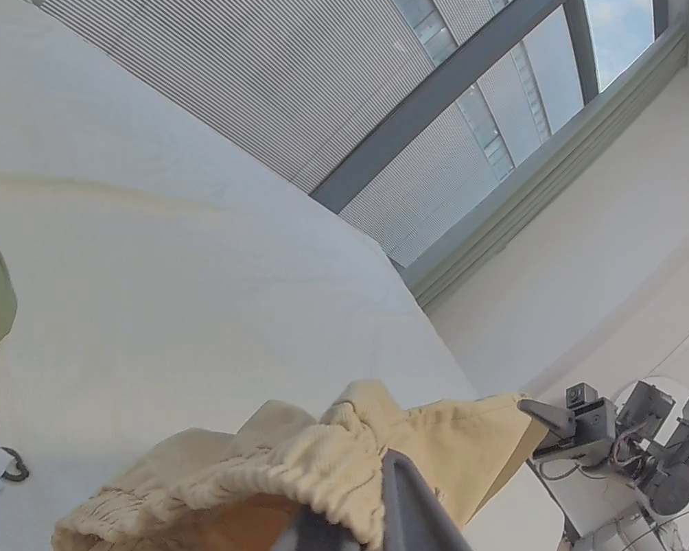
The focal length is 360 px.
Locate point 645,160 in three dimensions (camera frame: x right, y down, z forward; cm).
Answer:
(188.5, -72.3, 172.9)

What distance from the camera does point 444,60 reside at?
4.525ft

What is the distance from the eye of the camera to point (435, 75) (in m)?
1.39

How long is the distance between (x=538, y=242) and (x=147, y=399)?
2.23m

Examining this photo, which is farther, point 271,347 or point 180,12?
point 180,12

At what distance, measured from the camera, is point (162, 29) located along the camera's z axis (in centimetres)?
89.7

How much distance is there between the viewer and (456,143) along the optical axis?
5.281ft

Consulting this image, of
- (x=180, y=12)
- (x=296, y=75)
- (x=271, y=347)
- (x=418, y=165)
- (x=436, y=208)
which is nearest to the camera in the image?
(x=271, y=347)

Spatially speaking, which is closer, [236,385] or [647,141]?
[236,385]

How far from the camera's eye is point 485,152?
1737mm

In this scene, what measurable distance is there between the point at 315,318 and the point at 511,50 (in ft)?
4.99

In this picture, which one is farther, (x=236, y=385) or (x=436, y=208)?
(x=436, y=208)

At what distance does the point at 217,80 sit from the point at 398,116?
0.76 m

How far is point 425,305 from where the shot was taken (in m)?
2.17

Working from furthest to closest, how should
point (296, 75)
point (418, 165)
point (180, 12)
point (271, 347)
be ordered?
point (418, 165) > point (296, 75) > point (180, 12) > point (271, 347)

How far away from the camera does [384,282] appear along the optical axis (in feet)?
4.37

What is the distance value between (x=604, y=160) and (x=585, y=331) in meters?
1.11

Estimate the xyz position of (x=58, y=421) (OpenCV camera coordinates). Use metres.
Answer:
(-0.226, 0.115, 0.224)

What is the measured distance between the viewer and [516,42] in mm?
1266

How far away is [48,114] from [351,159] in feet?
4.05

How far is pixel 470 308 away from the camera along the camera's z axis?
84.72 inches

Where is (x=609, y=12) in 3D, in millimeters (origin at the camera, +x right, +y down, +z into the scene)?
(1442, -1456, 1359)

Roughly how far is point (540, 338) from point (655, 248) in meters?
0.88
